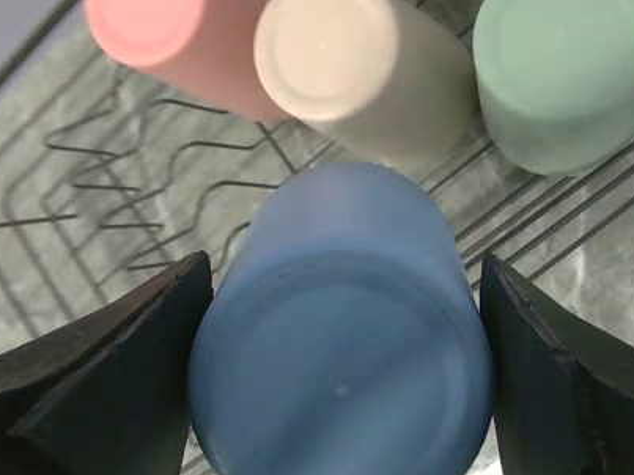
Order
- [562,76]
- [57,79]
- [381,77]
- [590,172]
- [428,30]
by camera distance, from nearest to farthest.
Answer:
[562,76]
[381,77]
[428,30]
[590,172]
[57,79]

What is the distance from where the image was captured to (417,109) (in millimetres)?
267

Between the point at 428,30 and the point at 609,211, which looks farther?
the point at 609,211

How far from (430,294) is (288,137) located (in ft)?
1.012

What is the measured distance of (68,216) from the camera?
0.479m

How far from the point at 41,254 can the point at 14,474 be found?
18.07 inches

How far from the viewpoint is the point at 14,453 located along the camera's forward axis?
0.072 metres

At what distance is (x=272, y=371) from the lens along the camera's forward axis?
0.115 meters

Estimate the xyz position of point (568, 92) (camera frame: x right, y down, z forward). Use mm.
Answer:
(86, -49, 201)

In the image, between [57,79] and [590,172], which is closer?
[590,172]

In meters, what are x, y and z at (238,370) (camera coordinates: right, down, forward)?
(-0.014, 0.024, 0.116)

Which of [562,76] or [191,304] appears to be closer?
[191,304]

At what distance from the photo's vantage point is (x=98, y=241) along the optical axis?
0.473 m

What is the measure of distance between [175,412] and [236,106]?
0.236 m

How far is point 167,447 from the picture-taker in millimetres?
120

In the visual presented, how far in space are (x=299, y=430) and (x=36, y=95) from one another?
0.447m

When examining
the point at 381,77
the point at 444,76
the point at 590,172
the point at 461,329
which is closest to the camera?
the point at 461,329

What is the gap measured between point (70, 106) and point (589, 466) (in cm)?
47.2

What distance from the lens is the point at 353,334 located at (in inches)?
4.42

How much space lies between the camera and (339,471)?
11.6 centimetres

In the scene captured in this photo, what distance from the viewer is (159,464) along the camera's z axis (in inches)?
4.60

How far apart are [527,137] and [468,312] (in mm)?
153

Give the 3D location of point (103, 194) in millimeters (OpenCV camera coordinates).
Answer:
(-157, -33, 467)
